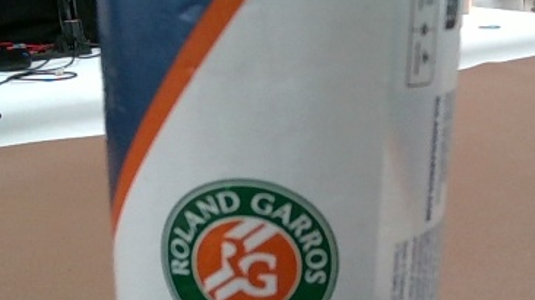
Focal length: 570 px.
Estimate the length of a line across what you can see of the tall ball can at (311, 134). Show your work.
Real span: about 5.8 cm
Edges: (107, 134), (449, 134)
Span in pixels = 449 - 107 = 342 px
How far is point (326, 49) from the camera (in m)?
0.081
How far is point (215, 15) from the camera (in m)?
0.081
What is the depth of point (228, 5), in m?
0.080
